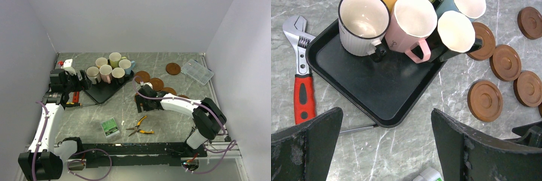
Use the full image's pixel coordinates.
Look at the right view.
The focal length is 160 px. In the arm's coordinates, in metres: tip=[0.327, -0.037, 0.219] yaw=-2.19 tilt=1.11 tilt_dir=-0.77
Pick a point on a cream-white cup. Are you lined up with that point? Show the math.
Cream-white cup: at (363, 20)
Going straight down, the gripper lands at: (362, 118)
Offset right in the image ≈ -0.013 m
Offset up in the image ≈ 0.181 m
Image right, in the arm's axes = (cos(yaw), sin(yaw)) = (cos(-2.19), sin(-2.19)) = (-0.580, -0.814)
Image up, in the arm's axes = (-sin(yaw), cos(yaw)) = (0.814, -0.580)
Move = offset right * image right + offset up * image up = -0.013 * (-0.580, -0.814) + 0.181 * (0.814, -0.580) = (0.155, -0.094) m
Target = tip + move = (0.327, -0.037) + (0.155, -0.094) = (0.482, -0.131) m
Length of the move = sqrt(0.155^2 + (-0.094)^2) = 0.181 m
Lined up (within 0.02 m)? 0.181 >= 0.02, so no
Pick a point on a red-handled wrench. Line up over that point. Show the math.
Red-handled wrench: at (302, 94)
Going straight down, the gripper lands at: (362, 118)
Offset right in the image ≈ -0.114 m
Offset up in the image ≈ 0.041 m
Image right, in the arm's axes = (cos(yaw), sin(yaw)) = (cos(-2.19), sin(-2.19)) = (-0.580, -0.814)
Image up, in the arm's axes = (-sin(yaw), cos(yaw)) = (0.814, -0.580)
Move = offset right * image right + offset up * image up = -0.114 * (-0.580, -0.814) + 0.041 * (0.814, -0.580) = (0.099, 0.069) m
Target = tip + move = (0.327, -0.037) + (0.099, 0.069) = (0.426, 0.032) m
Length of the move = sqrt(0.099^2 + 0.069^2) = 0.121 m
Lined up before the move (within 0.02 m)? 0.121 >= 0.02, so no
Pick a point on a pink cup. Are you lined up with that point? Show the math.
Pink cup: at (414, 22)
Going straight down, the gripper lands at: (362, 118)
Offset right in the image ≈ 0.077 m
Offset up in the image ≈ 0.171 m
Image right, in the arm's axes = (cos(yaw), sin(yaw)) = (cos(-2.19), sin(-2.19)) = (-0.580, -0.814)
Image up, in the arm's axes = (-sin(yaw), cos(yaw)) = (0.814, -0.580)
Move = offset right * image right + offset up * image up = 0.077 * (-0.580, -0.814) + 0.171 * (0.814, -0.580) = (0.095, -0.162) m
Target = tip + move = (0.327, -0.037) + (0.095, -0.162) = (0.422, -0.199) m
Length of the move = sqrt(0.095^2 + (-0.162)^2) = 0.188 m
Lined up (within 0.02 m)? 0.188 >= 0.02, so no
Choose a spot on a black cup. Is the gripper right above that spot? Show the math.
Black cup: at (456, 31)
Going straight down, the gripper lands at: (362, 118)
Offset right in the image ≈ 0.157 m
Offset up in the image ≈ 0.161 m
Image right, in the arm's axes = (cos(yaw), sin(yaw)) = (cos(-2.19), sin(-2.19)) = (-0.580, -0.814)
Image up, in the arm's axes = (-sin(yaw), cos(yaw)) = (0.814, -0.580)
Move = offset right * image right + offset up * image up = 0.157 * (-0.580, -0.814) + 0.161 * (0.814, -0.580) = (0.040, -0.221) m
Target = tip + move = (0.327, -0.037) + (0.040, -0.221) = (0.367, -0.258) m
Length of the move = sqrt(0.040^2 + (-0.221)^2) = 0.225 m
Lined up (within 0.02 m)? 0.225 >= 0.02, so no
